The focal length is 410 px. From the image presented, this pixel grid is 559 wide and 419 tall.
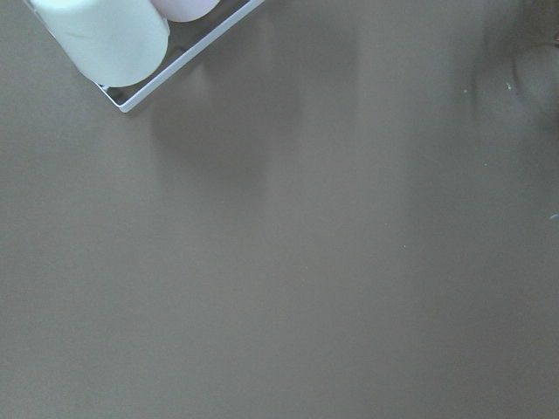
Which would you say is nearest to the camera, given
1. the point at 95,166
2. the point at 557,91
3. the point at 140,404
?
the point at 140,404

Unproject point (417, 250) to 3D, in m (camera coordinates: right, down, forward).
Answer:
(0.129, 0.036, 0.383)

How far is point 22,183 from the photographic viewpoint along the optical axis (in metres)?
0.376

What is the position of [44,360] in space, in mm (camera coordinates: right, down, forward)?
(-207, 131, 356)

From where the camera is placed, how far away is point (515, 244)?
1.274 feet

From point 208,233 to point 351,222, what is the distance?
0.442 ft

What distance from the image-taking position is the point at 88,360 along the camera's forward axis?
358 millimetres

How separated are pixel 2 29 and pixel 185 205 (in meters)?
0.253

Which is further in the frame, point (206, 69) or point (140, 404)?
point (206, 69)

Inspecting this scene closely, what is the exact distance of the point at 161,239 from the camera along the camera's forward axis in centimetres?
37.5

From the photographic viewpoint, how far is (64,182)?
0.378 meters

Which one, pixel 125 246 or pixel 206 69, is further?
pixel 206 69

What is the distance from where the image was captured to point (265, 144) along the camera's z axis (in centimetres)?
39.1

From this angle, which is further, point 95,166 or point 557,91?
point 557,91

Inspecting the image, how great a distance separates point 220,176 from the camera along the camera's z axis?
38.5cm

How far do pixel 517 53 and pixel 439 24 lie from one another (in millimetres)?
86

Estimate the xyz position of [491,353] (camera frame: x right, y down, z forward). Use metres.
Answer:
(0.195, 0.130, 0.373)

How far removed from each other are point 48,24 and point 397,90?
0.303 metres

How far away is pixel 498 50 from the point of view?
41.6cm

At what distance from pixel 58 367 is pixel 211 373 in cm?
13.5

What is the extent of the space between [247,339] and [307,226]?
0.116 metres

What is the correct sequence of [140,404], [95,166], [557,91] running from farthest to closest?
[557,91] → [95,166] → [140,404]

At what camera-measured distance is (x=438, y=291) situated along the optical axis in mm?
379
